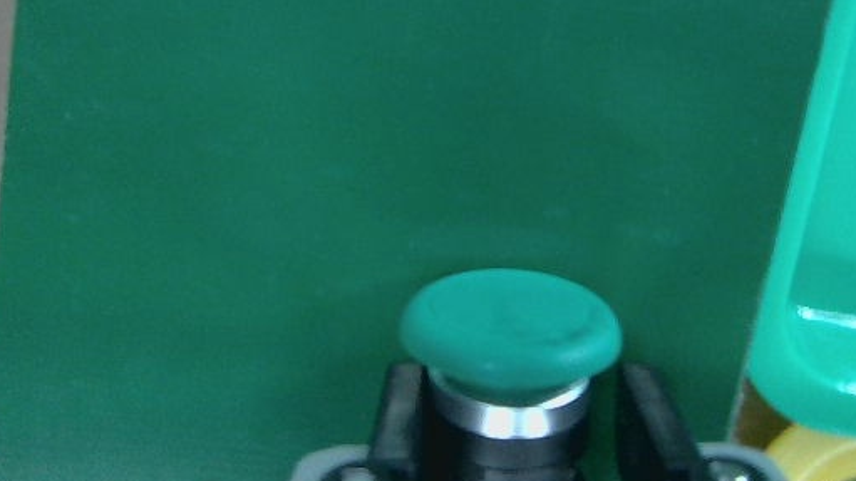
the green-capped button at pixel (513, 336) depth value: 0.136 m
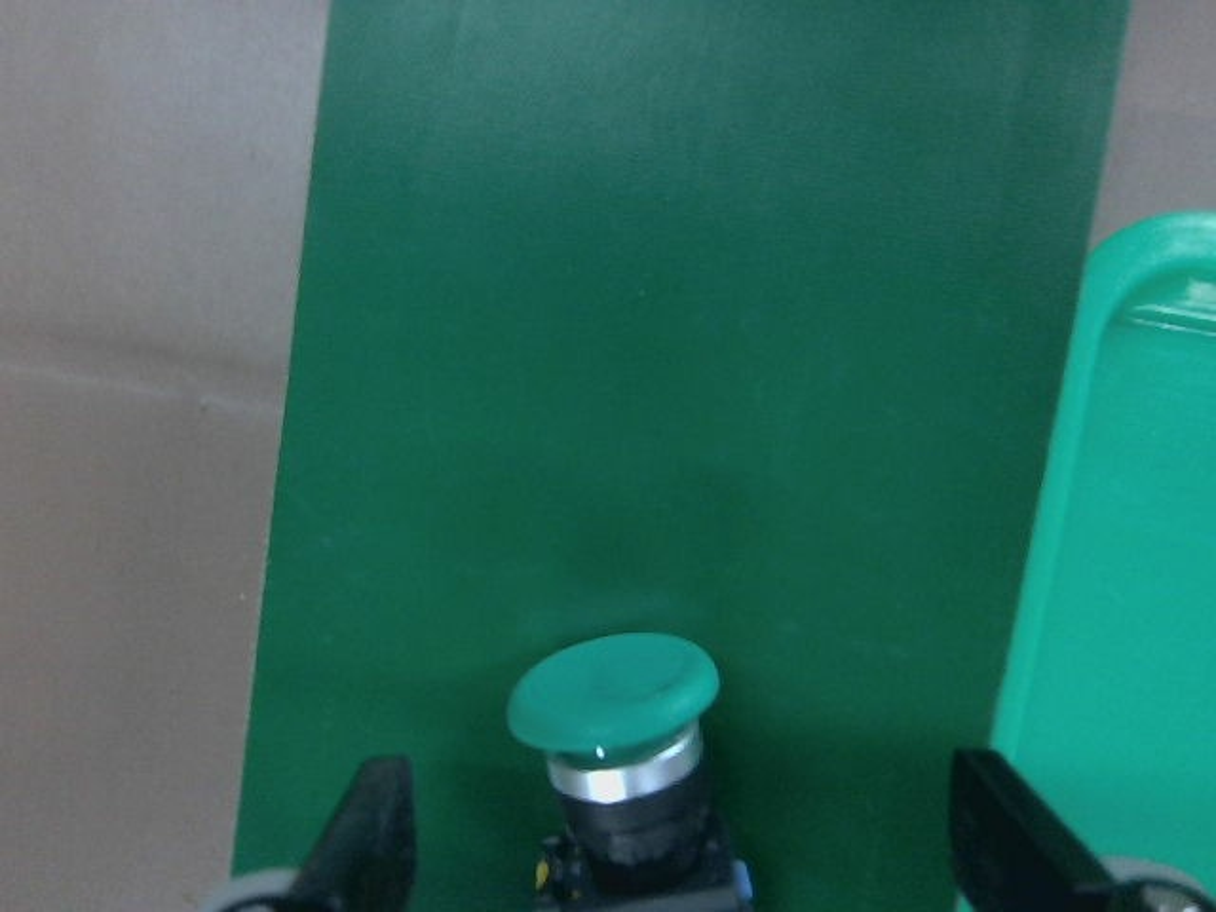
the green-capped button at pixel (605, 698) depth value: 0.158 m
